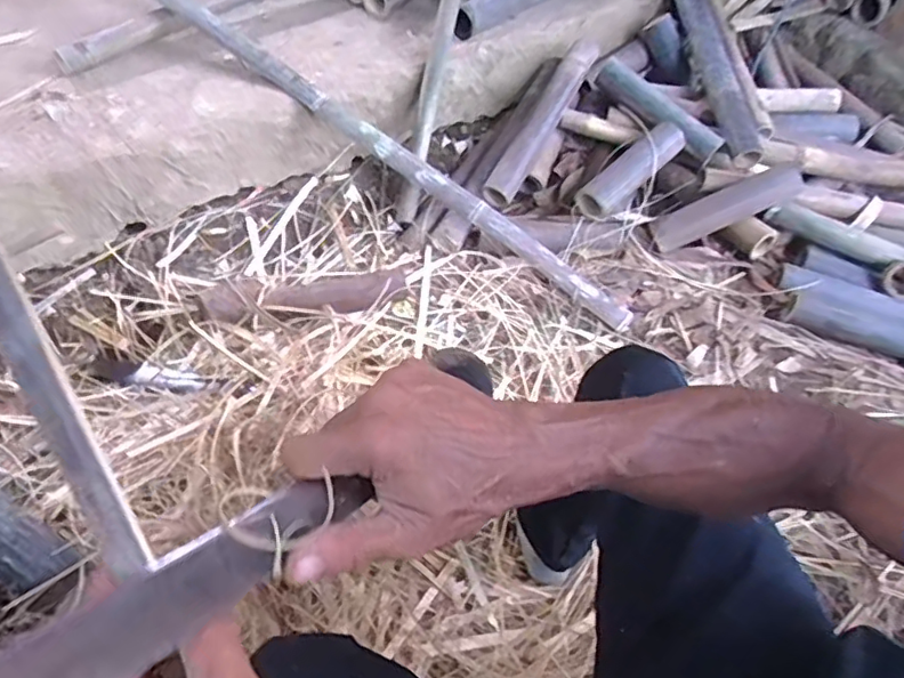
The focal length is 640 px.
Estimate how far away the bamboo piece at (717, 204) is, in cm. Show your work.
Opposite edges: (653, 238), (801, 174)
True size ≈ 37.7 cm
Size in the image = √((801 − 653)² + (238 − 174)²) = 161 px
Depth = focal length × true size ÷ size in the image = 640 × 37.7 ÷ 161 = 149.9 cm
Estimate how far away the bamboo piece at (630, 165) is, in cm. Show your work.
Opposite edges: (582, 214), (680, 130)
True size ≈ 30.1 cm
Size in the image = √((680 − 582)² + (214 − 130)²) = 129 px
Depth = focal length × true size ÷ size in the image = 640 × 30.1 ÷ 129 = 149.3 cm
